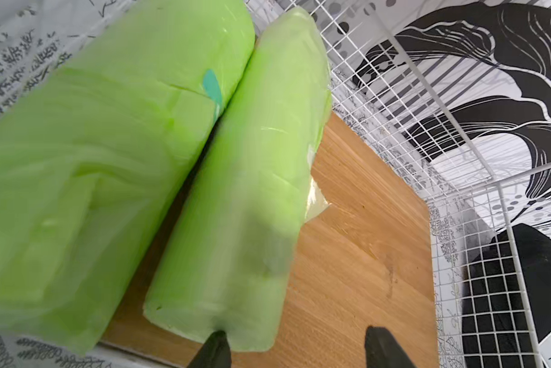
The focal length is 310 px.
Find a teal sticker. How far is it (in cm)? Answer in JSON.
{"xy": [210, 80], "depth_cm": 11.9}
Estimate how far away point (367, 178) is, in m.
0.263
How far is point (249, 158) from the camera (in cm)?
11.8
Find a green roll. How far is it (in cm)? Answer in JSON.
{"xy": [10, 247], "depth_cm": 6.0}
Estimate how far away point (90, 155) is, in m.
0.076
